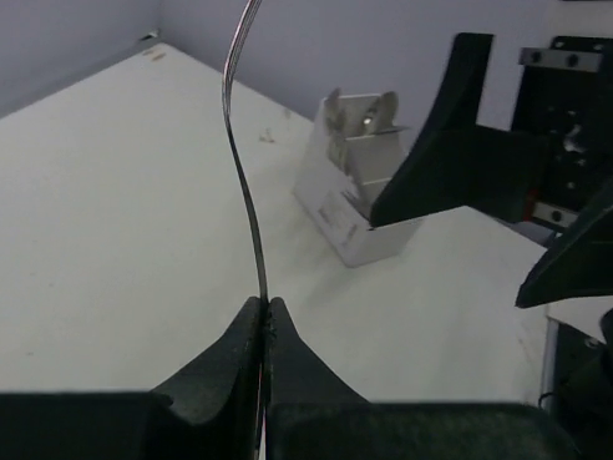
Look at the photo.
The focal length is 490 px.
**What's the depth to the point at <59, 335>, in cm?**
About 41.2 cm from the camera.

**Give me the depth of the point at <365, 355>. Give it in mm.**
496 mm or so.

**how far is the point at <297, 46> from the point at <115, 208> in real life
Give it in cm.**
I'd say 40.4 cm.

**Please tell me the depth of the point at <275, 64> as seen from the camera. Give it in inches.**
Roughly 31.3 in from the viewpoint.

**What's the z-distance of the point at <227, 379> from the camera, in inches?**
The camera is 3.3 in from the point at <227, 379>.

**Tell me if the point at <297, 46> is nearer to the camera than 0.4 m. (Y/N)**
N.

